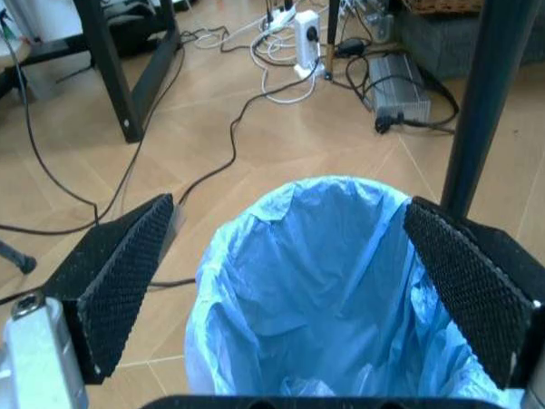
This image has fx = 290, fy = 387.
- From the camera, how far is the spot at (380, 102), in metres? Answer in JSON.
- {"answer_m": 0.845}
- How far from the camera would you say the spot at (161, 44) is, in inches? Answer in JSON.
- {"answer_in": 54.3}
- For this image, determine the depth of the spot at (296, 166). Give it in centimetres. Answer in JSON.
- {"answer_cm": 79.6}
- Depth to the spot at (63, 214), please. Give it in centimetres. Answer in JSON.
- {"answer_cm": 82.9}
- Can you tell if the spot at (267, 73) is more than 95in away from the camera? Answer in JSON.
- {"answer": false}
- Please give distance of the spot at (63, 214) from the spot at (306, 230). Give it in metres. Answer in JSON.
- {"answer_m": 0.794}
